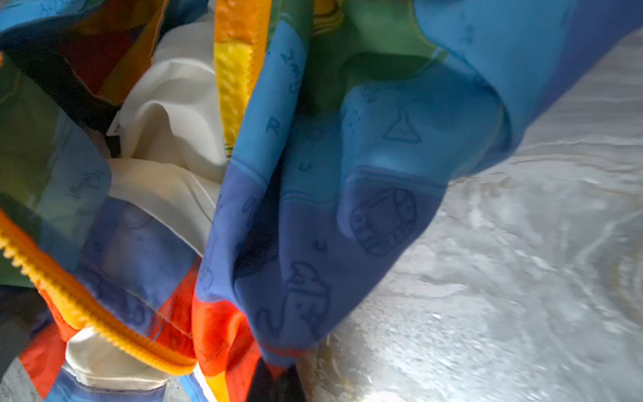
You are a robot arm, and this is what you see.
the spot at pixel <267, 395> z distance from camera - 76 mm
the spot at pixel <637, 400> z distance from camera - 158 mm
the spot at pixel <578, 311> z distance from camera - 163 mm
